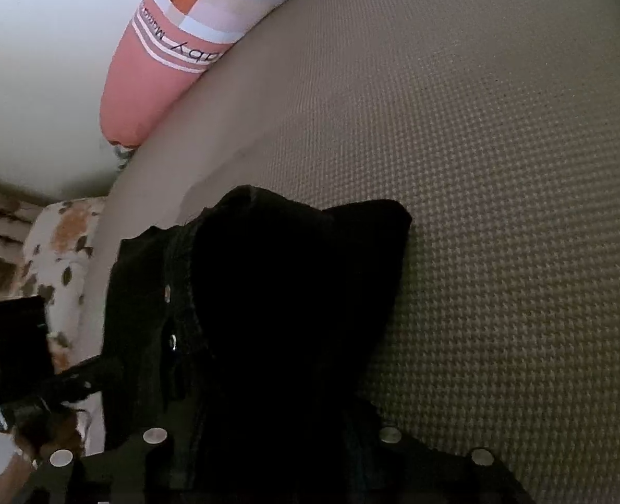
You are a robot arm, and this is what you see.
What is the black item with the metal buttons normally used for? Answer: It's a piece of clothing, so it's for wearing.
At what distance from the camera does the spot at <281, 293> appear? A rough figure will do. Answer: I'd estimate 95 millimeters.
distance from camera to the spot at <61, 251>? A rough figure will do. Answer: The camera is 696 millimeters from the spot at <61, 251>.
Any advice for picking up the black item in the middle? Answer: Pinch a fold of fabric and lift gently.
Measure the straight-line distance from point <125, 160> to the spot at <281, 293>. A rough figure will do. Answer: The distance is about 728 millimeters.
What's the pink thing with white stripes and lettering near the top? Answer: It looks like a pillow or cushion.
